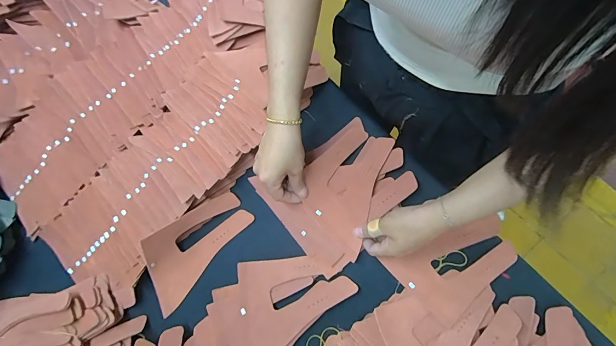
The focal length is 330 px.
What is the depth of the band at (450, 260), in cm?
47.2
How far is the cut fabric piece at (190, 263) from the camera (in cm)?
48.7
